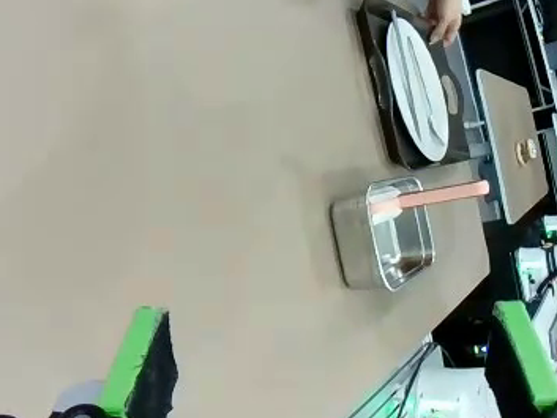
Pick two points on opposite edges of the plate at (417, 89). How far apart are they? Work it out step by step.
Real size ≈ 25.6 cm
Opposite edges: (398, 17), (437, 162)
Size in the image = √((437 - 398)² + (162 - 17)²) = 150 px
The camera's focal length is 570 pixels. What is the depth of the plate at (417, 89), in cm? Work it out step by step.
Depth = focal length · real size / size in the image = 570 · 25.6 / 150 = 97.3 cm
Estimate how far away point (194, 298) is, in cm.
44.4
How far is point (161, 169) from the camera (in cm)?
44.5
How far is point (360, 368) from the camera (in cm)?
64.1
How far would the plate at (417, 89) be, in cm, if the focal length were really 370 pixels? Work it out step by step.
Depth = focal length · real size / size in the image = 370 · 25.6 / 150 = 63.1 cm
